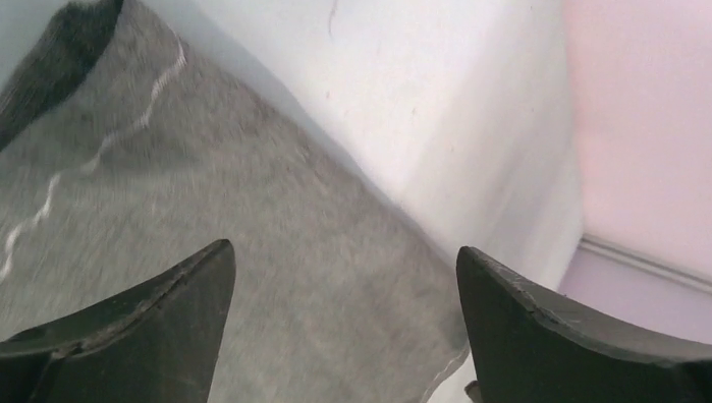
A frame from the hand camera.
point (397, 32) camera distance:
26.0 cm
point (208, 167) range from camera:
18.9 cm
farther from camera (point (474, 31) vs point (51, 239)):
Point (474, 31)
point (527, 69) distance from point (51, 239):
41.3 cm
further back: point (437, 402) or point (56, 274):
Point (437, 402)
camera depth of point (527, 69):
42.6 cm
